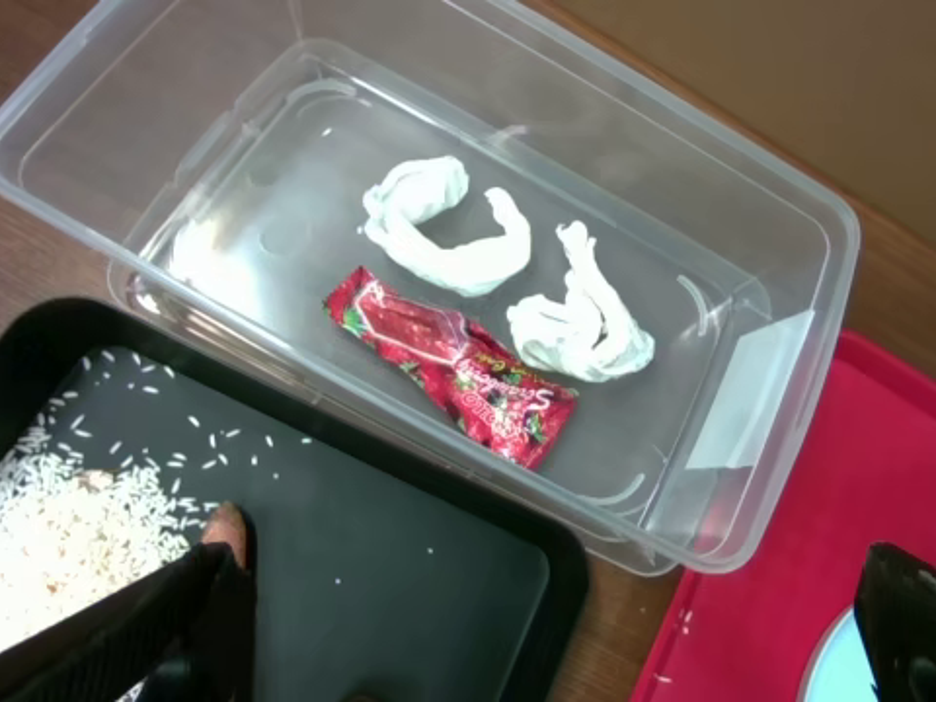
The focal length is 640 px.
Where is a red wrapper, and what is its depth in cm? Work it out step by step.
Pixel: (507, 408)
Endpoints: (340, 286), (555, 438)
Apparent size = sqrt((555 - 340)**2 + (438 - 286)**2) = 263 px
True size ~ 13.4 cm
Distance from the camera = focal length * true size / apparent size = 640 * 13.4 / 263 = 32.6 cm
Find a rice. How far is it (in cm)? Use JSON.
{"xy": [61, 533], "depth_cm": 27.6}
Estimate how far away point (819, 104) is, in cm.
39.0
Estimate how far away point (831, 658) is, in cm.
33.4
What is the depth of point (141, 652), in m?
0.072
